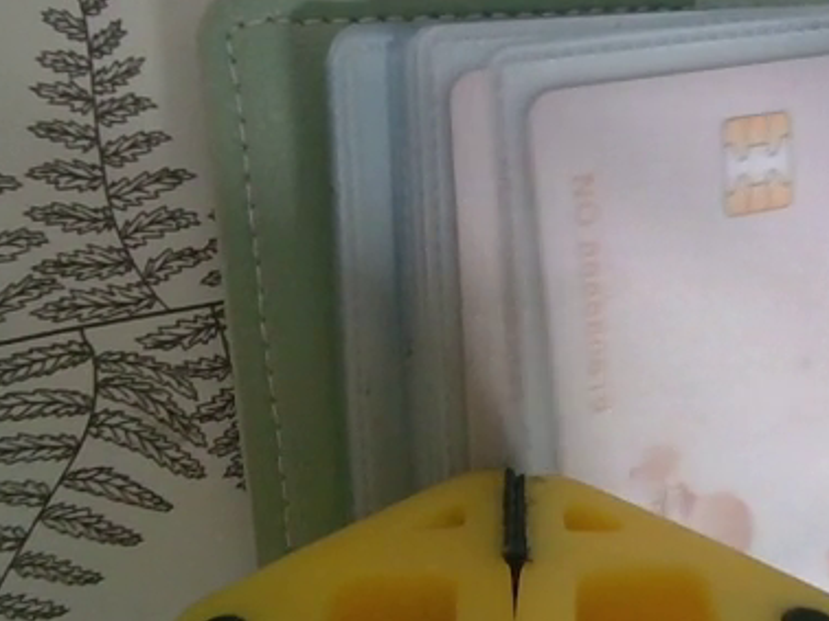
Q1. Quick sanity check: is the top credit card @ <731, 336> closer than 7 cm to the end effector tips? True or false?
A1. true

